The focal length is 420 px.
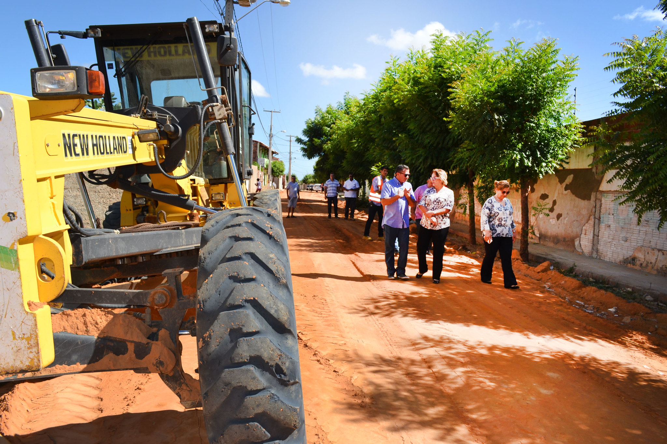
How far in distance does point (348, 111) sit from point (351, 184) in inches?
540

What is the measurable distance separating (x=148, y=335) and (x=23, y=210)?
0.93m

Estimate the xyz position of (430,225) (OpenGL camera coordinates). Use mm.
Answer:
(1691, -57, -7426)

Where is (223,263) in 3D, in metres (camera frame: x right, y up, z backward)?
(-0.52, -0.20, -2.02)

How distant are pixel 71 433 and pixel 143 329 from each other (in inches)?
50.6

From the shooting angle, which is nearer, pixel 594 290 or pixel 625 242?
pixel 594 290

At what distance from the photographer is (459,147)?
10.7 meters

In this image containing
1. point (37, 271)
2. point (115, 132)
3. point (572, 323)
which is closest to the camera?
point (37, 271)

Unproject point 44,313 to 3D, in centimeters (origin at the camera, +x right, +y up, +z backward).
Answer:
(-124, -39, -182)

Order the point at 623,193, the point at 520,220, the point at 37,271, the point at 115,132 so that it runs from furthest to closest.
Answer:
the point at 520,220
the point at 623,193
the point at 115,132
the point at 37,271

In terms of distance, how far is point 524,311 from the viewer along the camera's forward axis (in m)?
5.91

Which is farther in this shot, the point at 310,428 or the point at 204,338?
the point at 310,428

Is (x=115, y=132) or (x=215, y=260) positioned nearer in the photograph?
(x=215, y=260)

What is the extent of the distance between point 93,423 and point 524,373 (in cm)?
365

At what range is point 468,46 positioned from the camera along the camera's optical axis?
444 inches

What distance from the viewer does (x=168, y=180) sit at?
4488mm

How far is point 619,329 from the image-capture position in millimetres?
5422

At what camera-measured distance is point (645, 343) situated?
501cm

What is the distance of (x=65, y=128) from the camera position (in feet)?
7.11

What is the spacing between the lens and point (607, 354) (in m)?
4.54

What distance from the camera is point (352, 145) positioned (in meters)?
22.5

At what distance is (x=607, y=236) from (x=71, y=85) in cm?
1042

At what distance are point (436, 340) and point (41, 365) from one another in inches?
153
